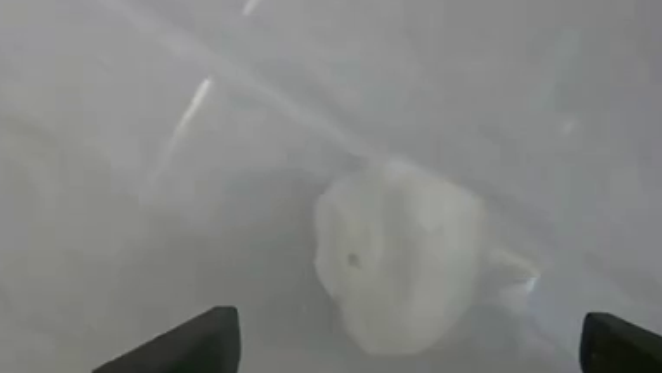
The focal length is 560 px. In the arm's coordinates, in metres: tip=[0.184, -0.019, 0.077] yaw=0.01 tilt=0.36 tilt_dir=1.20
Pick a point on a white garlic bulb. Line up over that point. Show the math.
White garlic bulb: at (399, 255)
Going straight down, the gripper lands at: (360, 276)
Error right in the image ≈ 0.013 m
Error up in the image ≈ 0.007 m
Image right, in the arm's axes = (cos(yaw), sin(yaw)) = (cos(0.01), sin(0.01)) = (1.000, 0.010)
Image up, in the arm's axes = (-sin(yaw), cos(yaw)) = (-0.010, 1.000)
Move = error right × image right + error up × image up = 0.013 × (1.000, 0.010) + 0.007 × (-0.010, 1.000) = (0.013, 0.007) m
New position = tip + move = (0.184, -0.019) + (0.013, 0.007) = (0.197, -0.012) m
Length of the move = √(0.013² + 0.007²) = 0.015 m
Lined up before moving (within 0.02 m)? 0.015 < 0.02, so yes
